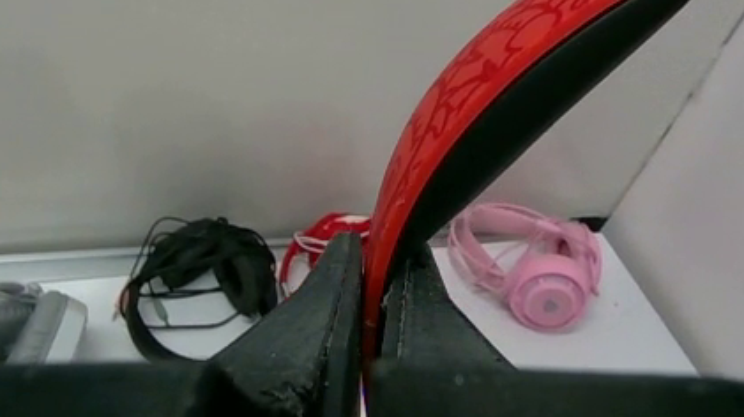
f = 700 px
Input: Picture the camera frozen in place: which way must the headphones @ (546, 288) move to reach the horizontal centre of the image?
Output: left
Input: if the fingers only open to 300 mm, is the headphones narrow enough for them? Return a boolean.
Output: true
